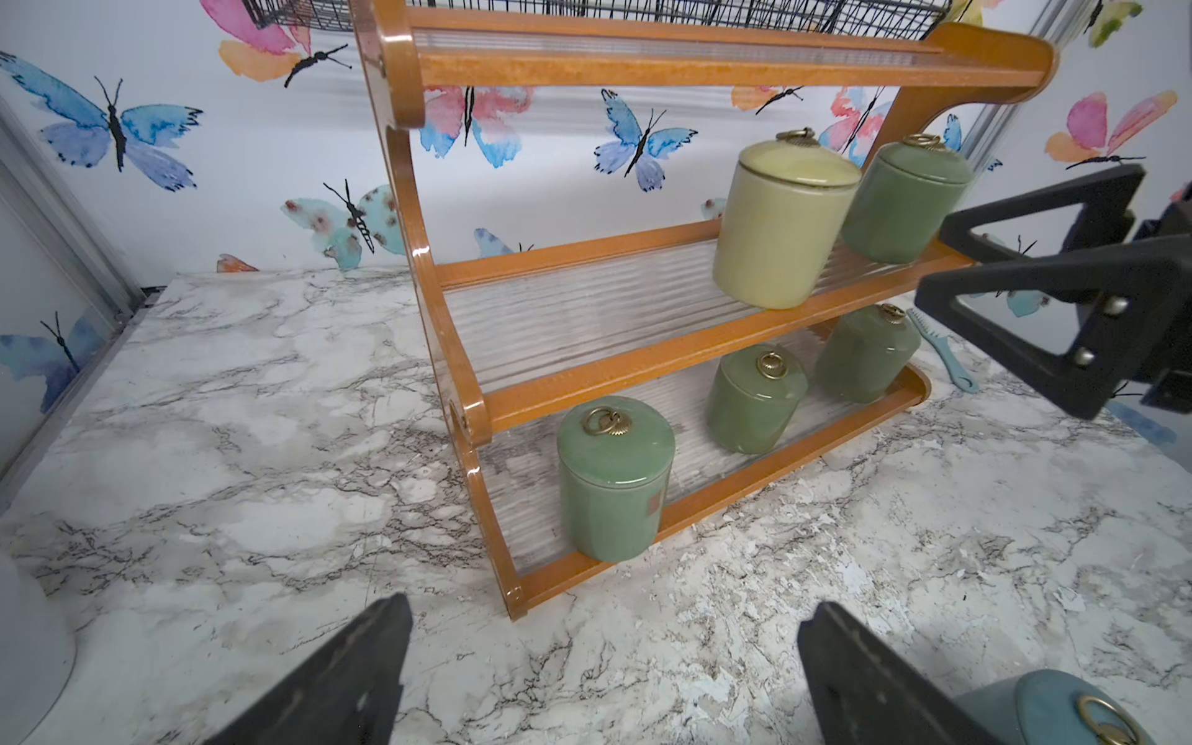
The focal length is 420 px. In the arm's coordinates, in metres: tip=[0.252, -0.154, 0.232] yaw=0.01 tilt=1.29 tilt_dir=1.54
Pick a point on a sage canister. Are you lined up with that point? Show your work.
Sage canister: at (614, 436)
Where the gripper would land if lowered vertically: below the picture
Error right in the picture ≈ 0.021 m
Error up in the picture ≈ 0.138 m
Picture right, in the arm's axes = (cos(yaw), sin(yaw)) = (cos(0.01), sin(0.01)) = (1.000, 0.010)
Picture up, in the arm's axes = (-sin(yaw), cos(yaw)) = (-0.010, 1.000)
Move = error right × picture right + error up × picture up = 0.021 × (1.000, 0.010) + 0.138 × (-0.010, 1.000) = (0.020, 0.138) m
Goal = tip + move = (0.252, -0.154) + (0.020, 0.138) = (0.272, -0.016) m
Distance to move = √(0.020² + 0.138²) = 0.139 m
Lined up (within 0.02 m)? 0.139 ≥ 0.02, so no
